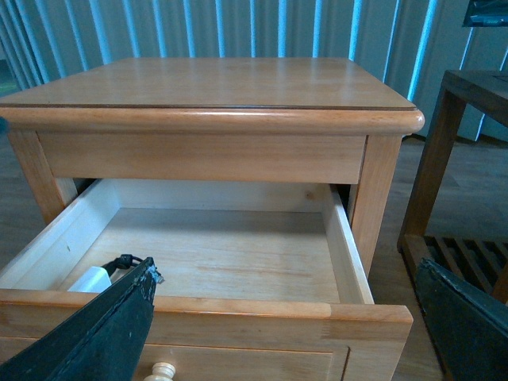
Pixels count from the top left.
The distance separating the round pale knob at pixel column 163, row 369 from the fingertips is 203 mm.
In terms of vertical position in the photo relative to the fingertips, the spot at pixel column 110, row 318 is further down.
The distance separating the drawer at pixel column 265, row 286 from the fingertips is 287 mm.
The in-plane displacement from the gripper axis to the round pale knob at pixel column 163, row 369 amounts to 80 mm to the left and 173 mm down.
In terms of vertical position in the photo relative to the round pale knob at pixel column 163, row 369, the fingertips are further up.
